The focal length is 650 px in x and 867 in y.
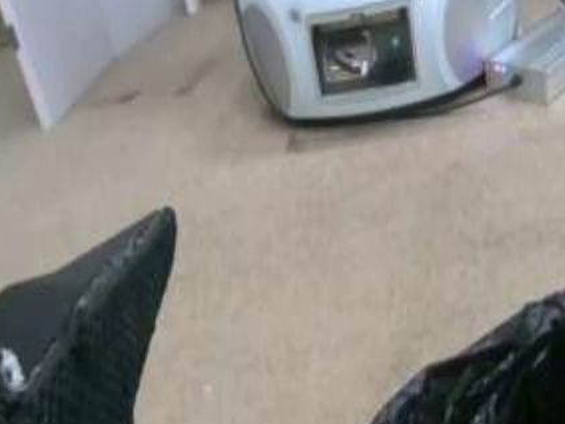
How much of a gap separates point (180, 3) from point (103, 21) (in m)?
0.32

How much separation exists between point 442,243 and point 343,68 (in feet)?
1.18

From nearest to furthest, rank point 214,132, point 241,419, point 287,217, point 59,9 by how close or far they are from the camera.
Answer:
point 241,419, point 287,217, point 214,132, point 59,9

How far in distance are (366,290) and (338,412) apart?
0.17m

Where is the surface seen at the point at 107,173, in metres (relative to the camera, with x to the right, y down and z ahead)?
(-0.333, -0.055, 1.320)

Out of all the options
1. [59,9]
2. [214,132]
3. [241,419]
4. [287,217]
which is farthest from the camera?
[59,9]

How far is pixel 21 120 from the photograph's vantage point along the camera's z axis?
1.71 m

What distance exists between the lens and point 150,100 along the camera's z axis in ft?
5.13

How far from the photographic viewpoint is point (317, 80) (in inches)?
44.53

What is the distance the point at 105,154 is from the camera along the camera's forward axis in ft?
4.57

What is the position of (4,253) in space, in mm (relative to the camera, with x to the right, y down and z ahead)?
(-471, 54, 1189)

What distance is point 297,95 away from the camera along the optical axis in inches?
45.53

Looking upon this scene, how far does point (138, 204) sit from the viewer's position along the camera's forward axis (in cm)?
118.0

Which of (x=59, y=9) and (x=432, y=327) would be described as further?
(x=59, y=9)

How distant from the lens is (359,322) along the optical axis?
773mm

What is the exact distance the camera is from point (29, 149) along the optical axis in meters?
1.54

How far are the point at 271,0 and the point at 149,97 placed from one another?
1.781 ft

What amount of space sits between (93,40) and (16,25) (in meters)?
0.27

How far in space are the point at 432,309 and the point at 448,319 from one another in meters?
0.03

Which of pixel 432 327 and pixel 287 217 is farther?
pixel 287 217

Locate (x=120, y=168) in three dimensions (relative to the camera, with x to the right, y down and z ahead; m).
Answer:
(-0.309, -0.063, 1.323)

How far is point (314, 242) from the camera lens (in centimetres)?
93.2
